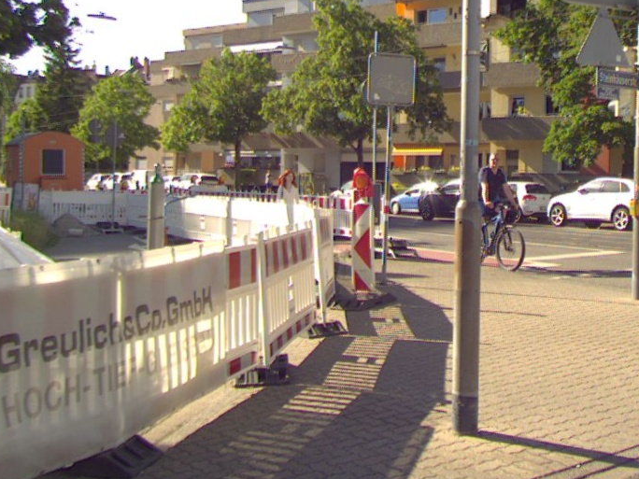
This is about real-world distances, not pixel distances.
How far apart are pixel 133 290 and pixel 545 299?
661cm

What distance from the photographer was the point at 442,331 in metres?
8.80

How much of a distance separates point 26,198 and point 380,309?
55.3 feet

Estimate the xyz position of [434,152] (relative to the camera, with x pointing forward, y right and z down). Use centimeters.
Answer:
(5513, 702, -503)

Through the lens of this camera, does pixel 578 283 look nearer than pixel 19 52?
Yes

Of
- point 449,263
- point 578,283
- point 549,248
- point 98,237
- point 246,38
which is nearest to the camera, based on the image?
point 578,283

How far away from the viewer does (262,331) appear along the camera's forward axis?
7204mm

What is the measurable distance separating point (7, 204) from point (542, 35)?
87.5 ft

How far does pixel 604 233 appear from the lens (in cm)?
2383

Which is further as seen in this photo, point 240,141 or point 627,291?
point 240,141

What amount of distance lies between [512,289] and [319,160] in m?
56.5

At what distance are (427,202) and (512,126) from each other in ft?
50.7

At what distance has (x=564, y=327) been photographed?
8863mm

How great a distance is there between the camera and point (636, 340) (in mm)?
8178

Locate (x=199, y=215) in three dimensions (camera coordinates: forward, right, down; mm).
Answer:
(20862, -2624, -529)

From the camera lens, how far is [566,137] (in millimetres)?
38113

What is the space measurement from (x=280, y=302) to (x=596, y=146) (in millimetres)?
31320

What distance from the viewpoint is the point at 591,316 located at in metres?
9.45

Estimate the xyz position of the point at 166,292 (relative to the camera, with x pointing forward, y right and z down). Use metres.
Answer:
(5.69, -0.91, 0.30)

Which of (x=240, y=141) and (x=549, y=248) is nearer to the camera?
(x=549, y=248)

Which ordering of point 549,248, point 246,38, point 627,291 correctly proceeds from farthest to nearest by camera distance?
point 246,38 → point 549,248 → point 627,291

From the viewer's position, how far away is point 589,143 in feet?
122

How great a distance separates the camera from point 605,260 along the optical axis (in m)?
16.3
